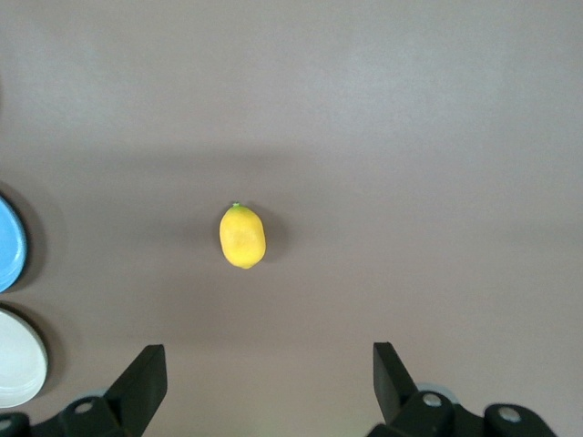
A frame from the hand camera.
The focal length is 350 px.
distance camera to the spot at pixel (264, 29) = 45 cm
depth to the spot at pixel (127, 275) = 56 cm
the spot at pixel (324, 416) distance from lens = 61 cm
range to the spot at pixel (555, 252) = 51 cm
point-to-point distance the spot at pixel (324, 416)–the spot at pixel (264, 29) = 62 cm
